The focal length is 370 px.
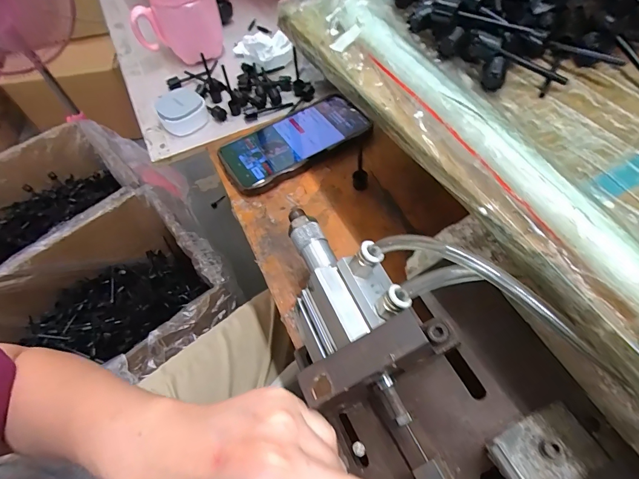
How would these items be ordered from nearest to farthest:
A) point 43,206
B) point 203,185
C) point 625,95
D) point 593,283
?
point 593,283, point 625,95, point 43,206, point 203,185

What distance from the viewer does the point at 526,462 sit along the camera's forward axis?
0.667 feet

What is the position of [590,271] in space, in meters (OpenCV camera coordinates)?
(0.116, 0.014, 0.159)

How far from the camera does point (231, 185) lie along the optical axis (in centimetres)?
39.6

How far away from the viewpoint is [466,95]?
219mm

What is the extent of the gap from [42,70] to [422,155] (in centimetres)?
104.1

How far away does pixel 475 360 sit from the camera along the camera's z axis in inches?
9.26

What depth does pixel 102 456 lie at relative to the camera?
19.8cm

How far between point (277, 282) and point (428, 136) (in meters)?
0.182

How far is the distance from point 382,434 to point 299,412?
79 millimetres

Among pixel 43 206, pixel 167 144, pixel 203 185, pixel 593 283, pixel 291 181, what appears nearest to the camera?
pixel 593 283

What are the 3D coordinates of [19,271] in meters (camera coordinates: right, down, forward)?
(-0.553, 0.060, 0.685)

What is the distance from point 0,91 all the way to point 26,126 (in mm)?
163

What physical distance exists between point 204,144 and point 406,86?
28.3 cm

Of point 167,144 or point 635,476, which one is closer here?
point 635,476

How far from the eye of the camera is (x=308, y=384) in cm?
19.5

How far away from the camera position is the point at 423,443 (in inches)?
8.97

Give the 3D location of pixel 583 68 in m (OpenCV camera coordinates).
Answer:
(0.174, -0.114, 0.246)

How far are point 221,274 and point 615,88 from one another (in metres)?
0.559

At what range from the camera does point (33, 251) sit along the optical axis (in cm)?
69.0

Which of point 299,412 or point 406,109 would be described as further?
point 406,109

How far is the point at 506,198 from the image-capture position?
0.188 meters

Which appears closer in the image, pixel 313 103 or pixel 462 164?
pixel 462 164
